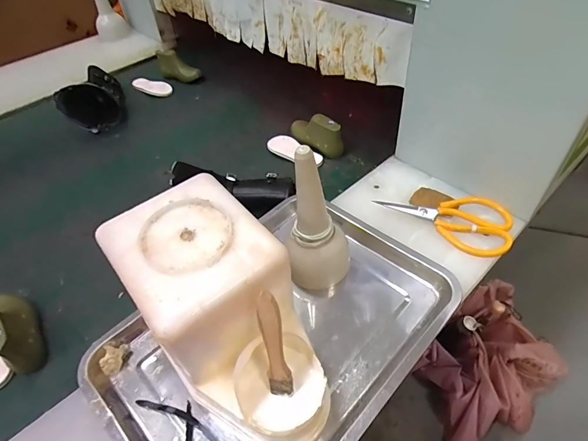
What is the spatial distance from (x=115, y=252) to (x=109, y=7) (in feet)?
3.94

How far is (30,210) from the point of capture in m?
0.88

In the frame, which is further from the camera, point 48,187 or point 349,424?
point 48,187

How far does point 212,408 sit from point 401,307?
0.806 ft

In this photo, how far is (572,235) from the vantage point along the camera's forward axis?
4.886ft

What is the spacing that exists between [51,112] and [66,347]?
1.873 feet

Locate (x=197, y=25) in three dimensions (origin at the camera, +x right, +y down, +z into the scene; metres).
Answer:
(-0.262, -0.535, 1.032)

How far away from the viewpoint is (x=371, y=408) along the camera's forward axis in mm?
371

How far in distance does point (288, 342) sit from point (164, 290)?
13.8 cm

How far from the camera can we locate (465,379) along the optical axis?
3.271 feet

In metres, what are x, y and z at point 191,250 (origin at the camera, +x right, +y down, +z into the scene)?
(-0.092, 0.027, 0.341)

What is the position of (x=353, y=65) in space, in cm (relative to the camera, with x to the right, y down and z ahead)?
(10.5, -27.2, 65.4)

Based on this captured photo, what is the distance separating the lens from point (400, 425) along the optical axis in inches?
42.57

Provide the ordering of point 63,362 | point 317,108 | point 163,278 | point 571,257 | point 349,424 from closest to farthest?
point 163,278
point 349,424
point 63,362
point 317,108
point 571,257

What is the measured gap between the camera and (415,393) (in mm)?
1148

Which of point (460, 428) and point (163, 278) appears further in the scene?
point (460, 428)

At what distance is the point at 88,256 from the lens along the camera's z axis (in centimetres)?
62.1

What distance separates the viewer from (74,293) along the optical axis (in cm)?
58.1

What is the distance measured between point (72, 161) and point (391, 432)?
1095mm

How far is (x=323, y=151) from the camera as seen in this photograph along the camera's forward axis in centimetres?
75.3

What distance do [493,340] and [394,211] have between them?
0.77 meters

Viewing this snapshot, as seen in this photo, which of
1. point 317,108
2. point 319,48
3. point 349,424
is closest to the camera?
point 349,424

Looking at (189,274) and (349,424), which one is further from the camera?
(349,424)
